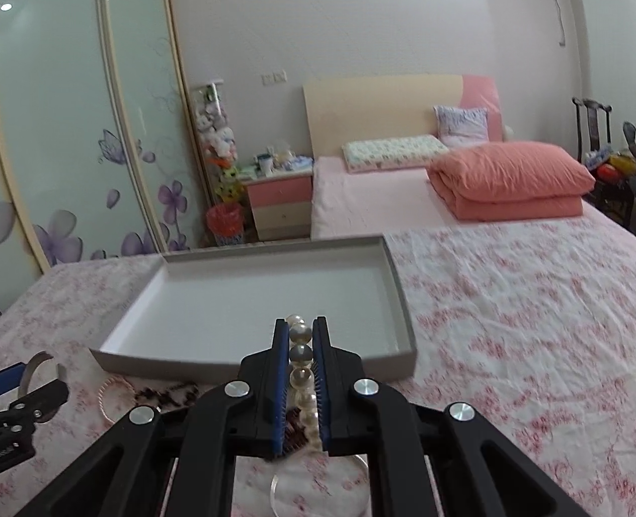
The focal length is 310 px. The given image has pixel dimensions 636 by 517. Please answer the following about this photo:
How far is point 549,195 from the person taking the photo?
98.3cm

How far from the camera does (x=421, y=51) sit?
180.3 centimetres

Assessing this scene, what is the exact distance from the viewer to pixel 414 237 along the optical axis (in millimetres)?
450

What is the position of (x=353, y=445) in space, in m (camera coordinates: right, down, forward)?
(0.009, 0.043, 0.062)

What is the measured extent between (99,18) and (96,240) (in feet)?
3.959

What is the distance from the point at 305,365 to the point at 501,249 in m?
0.384

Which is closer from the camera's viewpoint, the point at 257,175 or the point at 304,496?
the point at 304,496

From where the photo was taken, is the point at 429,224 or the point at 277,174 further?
the point at 277,174

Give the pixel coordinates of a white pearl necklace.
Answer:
[302, 356]

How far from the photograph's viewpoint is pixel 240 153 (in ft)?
7.312

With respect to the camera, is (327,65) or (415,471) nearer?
(415,471)

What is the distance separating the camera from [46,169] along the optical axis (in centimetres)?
81.6

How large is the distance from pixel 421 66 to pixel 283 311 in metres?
2.250

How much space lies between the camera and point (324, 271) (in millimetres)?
397

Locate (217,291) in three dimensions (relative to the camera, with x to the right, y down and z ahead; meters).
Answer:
(-0.131, 0.043, 0.391)

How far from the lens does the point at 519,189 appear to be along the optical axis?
0.990 metres

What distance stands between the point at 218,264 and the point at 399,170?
1.514 metres

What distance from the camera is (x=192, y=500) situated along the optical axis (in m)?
0.039
